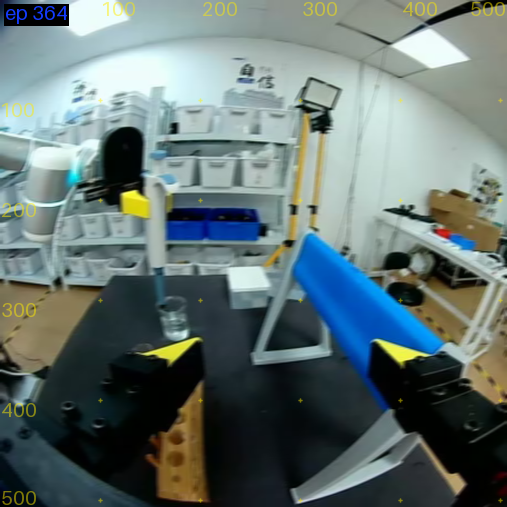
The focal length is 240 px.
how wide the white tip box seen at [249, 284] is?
0.109 m.
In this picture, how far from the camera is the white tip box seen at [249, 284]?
0.601 m.
